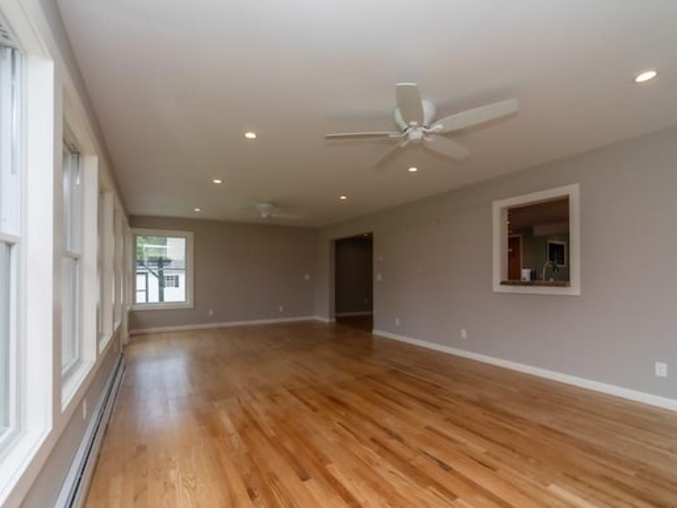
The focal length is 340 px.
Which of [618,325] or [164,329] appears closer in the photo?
[618,325]

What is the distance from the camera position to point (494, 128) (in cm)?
308

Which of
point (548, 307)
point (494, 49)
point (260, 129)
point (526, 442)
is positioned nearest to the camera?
point (494, 49)

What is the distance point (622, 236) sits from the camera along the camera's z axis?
135 inches

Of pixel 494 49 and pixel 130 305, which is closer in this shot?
pixel 494 49

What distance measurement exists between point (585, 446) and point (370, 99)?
9.84 feet

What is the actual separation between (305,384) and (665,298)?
3.67m

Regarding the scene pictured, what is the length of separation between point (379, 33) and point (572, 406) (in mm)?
3527

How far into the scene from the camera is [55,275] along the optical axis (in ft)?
5.14

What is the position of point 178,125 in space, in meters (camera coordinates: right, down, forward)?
(-1.41, -1.13, 3.05)

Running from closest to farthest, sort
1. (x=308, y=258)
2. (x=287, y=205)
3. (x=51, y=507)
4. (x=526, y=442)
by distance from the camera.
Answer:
(x=51, y=507), (x=526, y=442), (x=287, y=205), (x=308, y=258)

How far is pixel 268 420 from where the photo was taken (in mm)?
2857

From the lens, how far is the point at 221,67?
7.31 ft

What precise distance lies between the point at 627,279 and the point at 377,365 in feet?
9.69

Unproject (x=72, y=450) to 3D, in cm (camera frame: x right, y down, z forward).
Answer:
(-151, 112, 192)

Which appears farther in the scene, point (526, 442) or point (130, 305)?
point (130, 305)

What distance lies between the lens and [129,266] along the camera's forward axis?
695cm

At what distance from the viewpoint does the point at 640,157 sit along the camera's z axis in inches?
131

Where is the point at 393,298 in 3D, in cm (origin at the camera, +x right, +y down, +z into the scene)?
(107, 86, 647)

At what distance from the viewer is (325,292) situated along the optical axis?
29.3 feet

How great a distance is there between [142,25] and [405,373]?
4.04 metres

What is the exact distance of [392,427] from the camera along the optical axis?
2.70 metres

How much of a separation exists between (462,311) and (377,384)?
2037 mm
